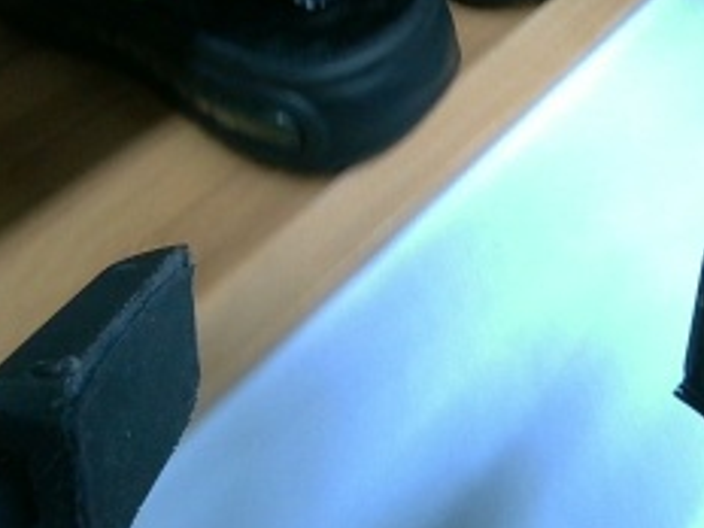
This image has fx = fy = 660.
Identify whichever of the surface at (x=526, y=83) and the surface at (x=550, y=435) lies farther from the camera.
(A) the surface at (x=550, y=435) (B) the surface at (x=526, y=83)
(B) the surface at (x=526, y=83)
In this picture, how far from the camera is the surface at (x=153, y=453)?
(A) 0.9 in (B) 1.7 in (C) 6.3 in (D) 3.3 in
(D) 3.3 in
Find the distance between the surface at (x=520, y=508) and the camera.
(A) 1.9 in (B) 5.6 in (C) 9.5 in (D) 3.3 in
(B) 5.6 in
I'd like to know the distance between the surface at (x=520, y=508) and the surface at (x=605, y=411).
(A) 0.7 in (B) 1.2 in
(B) 1.2 in
